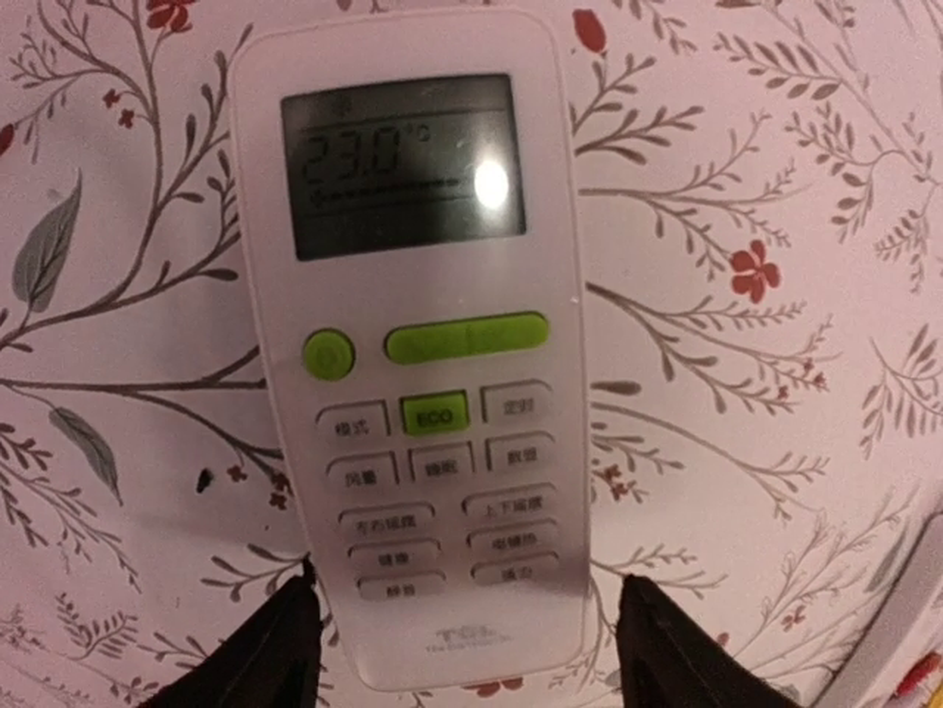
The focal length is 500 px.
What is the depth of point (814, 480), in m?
0.119
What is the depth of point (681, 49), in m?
0.088
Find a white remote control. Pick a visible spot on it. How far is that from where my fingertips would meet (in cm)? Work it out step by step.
Where the fingertips would meet: at (469, 602), depth ≈ 9.4 cm
White remote control: at (407, 210), depth ≈ 8.6 cm
Forward = object depth - fingertip depth = 8.6 - 9.4 = -0.8 cm
Right of the fingertips ≈ -1.1 cm
Down from the fingertips ≈ -7.6 cm
Distance = sqrt(forward^2 + right^2 + down^2) = sqrt((-0.8)^2 + (-1.1)^2 + (-7.6)^2) = 7.7 cm
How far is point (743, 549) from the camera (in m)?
0.121
